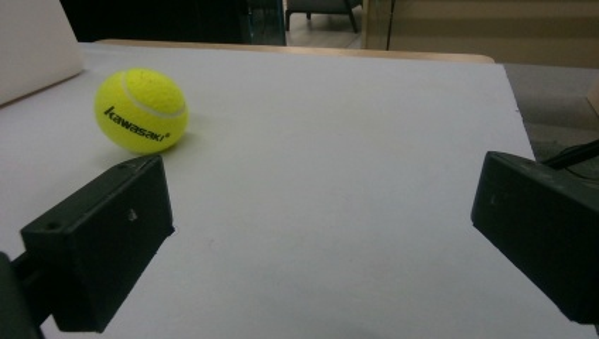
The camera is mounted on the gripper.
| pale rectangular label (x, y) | Pale rectangular label not found |
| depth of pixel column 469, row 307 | 13.2 cm |
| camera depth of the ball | 21.9 cm |
